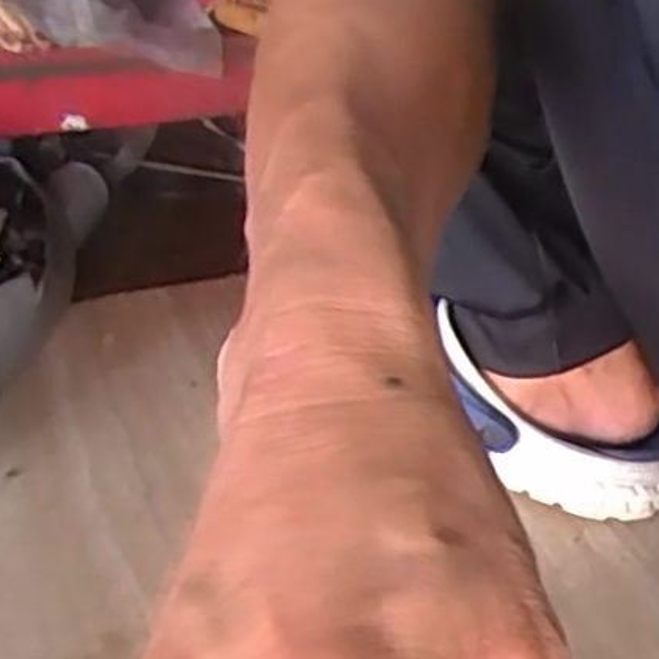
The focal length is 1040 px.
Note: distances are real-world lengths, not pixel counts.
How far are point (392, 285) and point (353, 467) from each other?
0.05 m

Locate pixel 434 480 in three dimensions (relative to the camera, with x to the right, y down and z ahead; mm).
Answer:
(20, 28, 192)

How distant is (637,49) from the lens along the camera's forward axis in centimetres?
39.7

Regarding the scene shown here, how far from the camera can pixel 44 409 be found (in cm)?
63.1

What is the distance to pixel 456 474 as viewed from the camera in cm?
19.7

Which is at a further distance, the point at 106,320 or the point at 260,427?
the point at 106,320

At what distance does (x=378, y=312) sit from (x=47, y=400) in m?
0.46

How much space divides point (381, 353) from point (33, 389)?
18.37 inches

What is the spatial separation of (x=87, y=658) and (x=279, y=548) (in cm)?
34.0

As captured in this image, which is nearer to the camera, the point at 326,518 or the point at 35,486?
the point at 326,518

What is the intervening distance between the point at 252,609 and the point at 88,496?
41.3cm

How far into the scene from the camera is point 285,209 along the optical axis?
259 mm

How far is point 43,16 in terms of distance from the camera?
30.24 inches

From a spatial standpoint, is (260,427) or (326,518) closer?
(326,518)

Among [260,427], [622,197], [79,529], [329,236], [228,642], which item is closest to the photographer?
[228,642]

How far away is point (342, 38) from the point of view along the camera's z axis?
1.007 ft

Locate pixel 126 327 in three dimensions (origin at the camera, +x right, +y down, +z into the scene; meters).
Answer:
(-0.136, 0.000, 0.714)

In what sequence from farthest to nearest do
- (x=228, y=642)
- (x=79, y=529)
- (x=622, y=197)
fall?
(x=79, y=529) > (x=622, y=197) > (x=228, y=642)

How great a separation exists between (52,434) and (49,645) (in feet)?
0.50

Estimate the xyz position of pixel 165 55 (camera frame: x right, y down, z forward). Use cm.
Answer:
(-11.4, -19.1, 76.2)

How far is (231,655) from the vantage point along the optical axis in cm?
17.3

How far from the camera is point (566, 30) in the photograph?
0.42 metres

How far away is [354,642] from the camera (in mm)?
165
